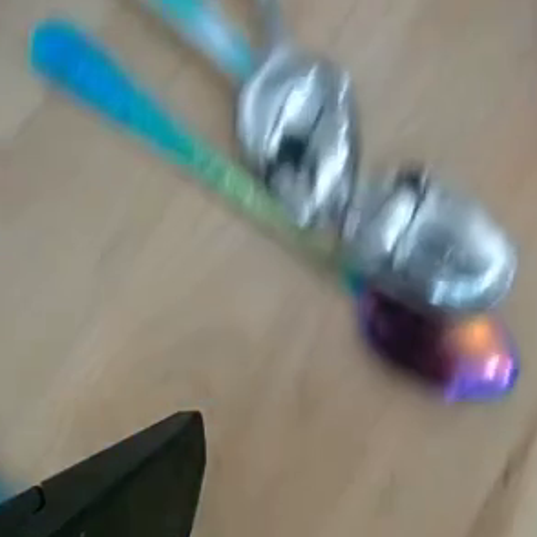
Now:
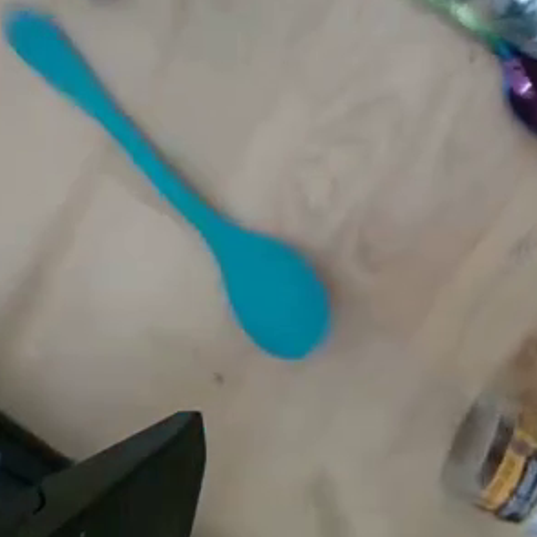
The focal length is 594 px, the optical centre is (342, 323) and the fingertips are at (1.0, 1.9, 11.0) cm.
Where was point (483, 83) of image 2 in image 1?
[334, 314]
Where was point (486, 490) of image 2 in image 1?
out of view
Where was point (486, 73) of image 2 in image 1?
[336, 306]
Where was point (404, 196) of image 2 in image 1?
[254, 440]
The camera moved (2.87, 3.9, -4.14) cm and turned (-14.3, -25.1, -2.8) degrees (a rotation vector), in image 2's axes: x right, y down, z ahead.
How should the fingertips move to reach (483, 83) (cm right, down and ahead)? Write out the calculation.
Match in image 1: (334, 314)
Lens distortion: small
Without the rotation = (334, 314) rotated by (14.3, 25.1, 2.8) degrees = (622, 157)
Disparity in x = 622 - 483 = 139 px
Pixels from centre = 622 - 342 = 280 px
Depth = (focal length · move right - pixels from centre · move ahead) / disparity = (594 · 2.87 - 280 · (-4.14)) / 139 = (1704.78 - (-1159.2)) / 139 = 2863.98 / 139 = 20.6 cm
Right of the camera = (x - centre x) · depth / focal length = (483 - 342) · 20.6 / 594 = 4.9 cm
Down from the camera = (y - centre y) · depth / focal length = (83 - 323) · 20.6 / 594 = -8.3 cm
Offset = (right, down, depth) - fingertips = (4.9, -8.3, 20.6) - (1.0, 1.9, 11.0) = (3.9, -10.2, 9.6) cm
Between the fingers? no
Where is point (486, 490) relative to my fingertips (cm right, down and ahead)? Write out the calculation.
Match in image 1: out of view, so can't triangulate
Depth ≈ 21.0 cm
Right of the camera = (x - centre x) · depth / focal length = (486 - 342) · 21.0 / 594 = 5.1 cm
Down from the camera = (y - centre y) · depth / focal length = (490 - 323) · 21.0 / 594 = 5.9 cm
Offset = (right, down, depth) - fingertips = (5.1, 5.9, 21.0) - (1.0, 1.9, 11.0) = (4.1, 4.0, 10.0) cm
Between the fingers? no
